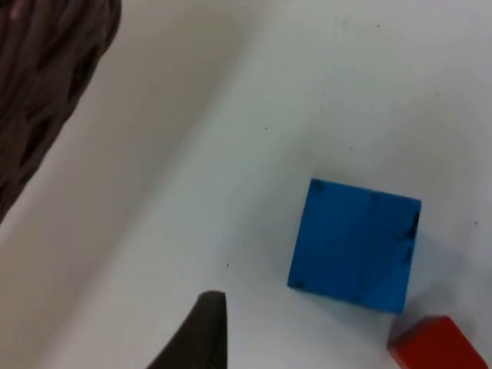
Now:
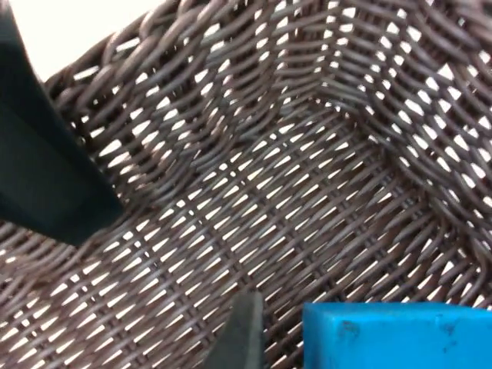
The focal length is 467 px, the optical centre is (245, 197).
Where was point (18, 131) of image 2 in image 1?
out of view
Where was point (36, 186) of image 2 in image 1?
out of view
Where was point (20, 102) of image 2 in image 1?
out of view
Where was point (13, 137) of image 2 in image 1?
out of view
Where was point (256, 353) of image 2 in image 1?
on the gripper
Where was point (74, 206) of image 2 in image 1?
out of view
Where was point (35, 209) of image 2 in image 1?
out of view
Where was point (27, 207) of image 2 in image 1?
out of view
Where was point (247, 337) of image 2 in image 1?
on the gripper
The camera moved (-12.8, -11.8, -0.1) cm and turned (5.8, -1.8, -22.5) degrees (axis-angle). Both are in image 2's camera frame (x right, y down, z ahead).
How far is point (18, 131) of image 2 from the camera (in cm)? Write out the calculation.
Match in image 1: out of view, so can't triangulate
Estimated depth ≈ 12.1 cm
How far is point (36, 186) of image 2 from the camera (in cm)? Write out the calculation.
Match in image 1: out of view, so can't triangulate
Estimated depth ≈ 13.3 cm
